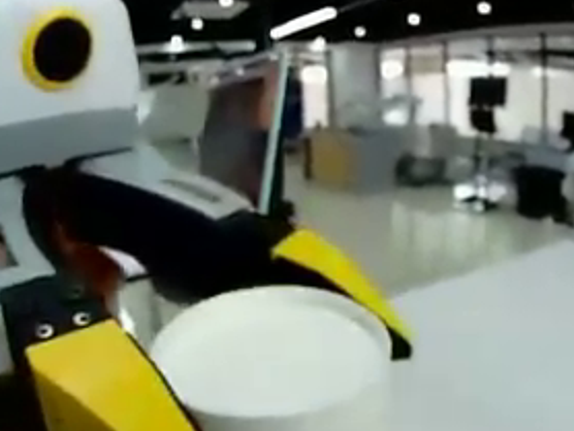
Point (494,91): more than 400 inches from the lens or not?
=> no
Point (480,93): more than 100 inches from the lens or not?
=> yes
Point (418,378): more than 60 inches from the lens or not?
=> no
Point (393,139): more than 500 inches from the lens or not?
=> no
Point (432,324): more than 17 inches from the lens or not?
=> yes
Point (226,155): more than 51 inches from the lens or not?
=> no
